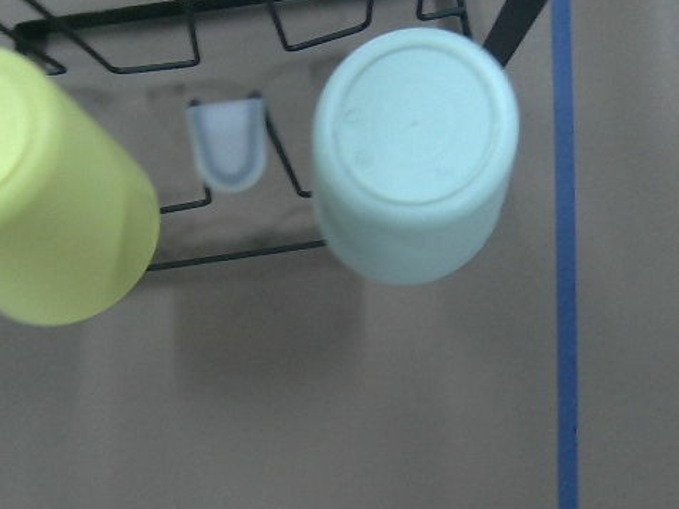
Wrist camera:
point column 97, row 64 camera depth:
346 mm
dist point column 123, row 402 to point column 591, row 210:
246 mm
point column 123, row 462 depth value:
312 mm
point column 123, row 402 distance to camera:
315 mm
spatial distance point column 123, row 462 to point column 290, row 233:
137 mm
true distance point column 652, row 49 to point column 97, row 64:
282 mm
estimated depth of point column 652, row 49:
338 mm
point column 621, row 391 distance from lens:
314 mm
